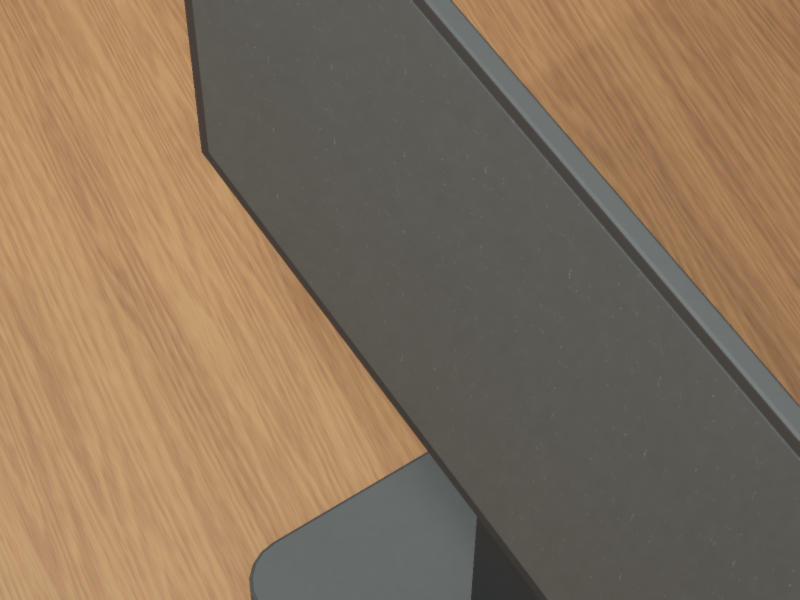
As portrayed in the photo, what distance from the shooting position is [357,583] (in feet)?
3.875

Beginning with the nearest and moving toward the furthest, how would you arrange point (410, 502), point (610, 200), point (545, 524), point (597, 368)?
point (610, 200), point (597, 368), point (545, 524), point (410, 502)

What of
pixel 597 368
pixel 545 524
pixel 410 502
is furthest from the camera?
pixel 410 502

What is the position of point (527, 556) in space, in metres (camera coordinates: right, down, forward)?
(0.055, 0.111, 1.024)

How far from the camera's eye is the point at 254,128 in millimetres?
1067

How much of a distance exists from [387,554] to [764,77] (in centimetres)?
37.7

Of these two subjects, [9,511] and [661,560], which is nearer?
[661,560]

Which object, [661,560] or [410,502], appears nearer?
[661,560]

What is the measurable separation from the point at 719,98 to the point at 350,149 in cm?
44.3

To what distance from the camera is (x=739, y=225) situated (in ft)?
4.289

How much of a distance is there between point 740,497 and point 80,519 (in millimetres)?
509

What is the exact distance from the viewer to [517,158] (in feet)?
2.662

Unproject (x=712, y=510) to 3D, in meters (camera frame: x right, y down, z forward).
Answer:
(0.108, 0.073, 0.814)

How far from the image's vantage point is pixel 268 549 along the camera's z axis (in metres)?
1.191

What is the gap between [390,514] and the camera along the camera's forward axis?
47.30 inches

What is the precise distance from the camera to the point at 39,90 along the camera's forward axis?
135.4 cm

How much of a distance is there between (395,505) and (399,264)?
254mm

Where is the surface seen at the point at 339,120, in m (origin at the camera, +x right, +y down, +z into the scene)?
(-0.025, -0.073, 0.957)

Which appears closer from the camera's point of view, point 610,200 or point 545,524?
point 610,200

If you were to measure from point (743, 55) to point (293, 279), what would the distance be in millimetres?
300

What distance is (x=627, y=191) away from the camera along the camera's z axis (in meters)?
1.319

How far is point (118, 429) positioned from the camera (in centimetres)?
123.8

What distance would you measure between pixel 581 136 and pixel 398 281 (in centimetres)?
37.1
